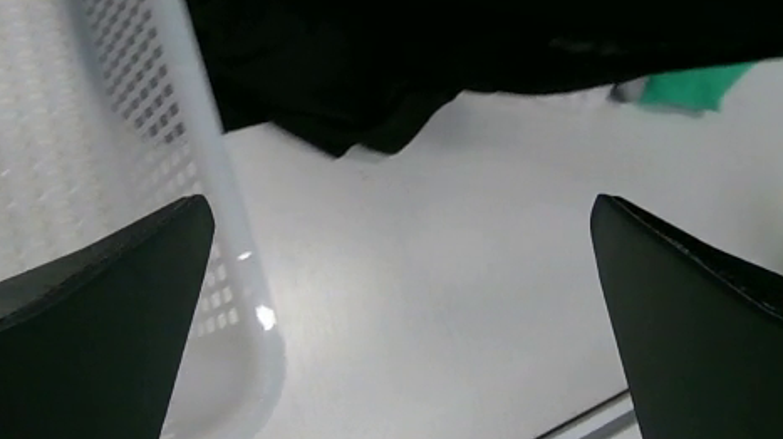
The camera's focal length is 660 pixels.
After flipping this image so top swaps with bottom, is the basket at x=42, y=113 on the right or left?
left
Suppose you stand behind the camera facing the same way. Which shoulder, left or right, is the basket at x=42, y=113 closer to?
left
